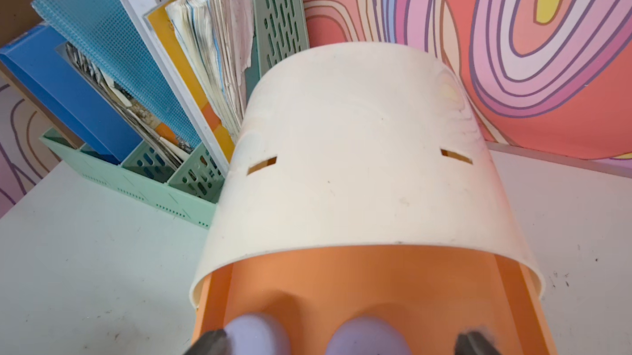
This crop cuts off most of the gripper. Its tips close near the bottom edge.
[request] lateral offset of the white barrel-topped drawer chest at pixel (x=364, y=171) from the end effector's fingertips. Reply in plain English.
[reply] Lining my fingers up with the white barrel-topped drawer chest at pixel (x=364, y=171) takes a sideways move of 0.8 centimeters right.
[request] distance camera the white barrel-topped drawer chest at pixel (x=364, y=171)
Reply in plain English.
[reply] Measured from the camera, the white barrel-topped drawer chest at pixel (x=364, y=171) is 16.1 centimeters away.
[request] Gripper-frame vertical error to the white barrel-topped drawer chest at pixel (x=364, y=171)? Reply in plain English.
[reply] In the end effector frame, the vertical misalignment between the approach axis and the white barrel-topped drawer chest at pixel (x=364, y=171) is 1.9 centimeters up.
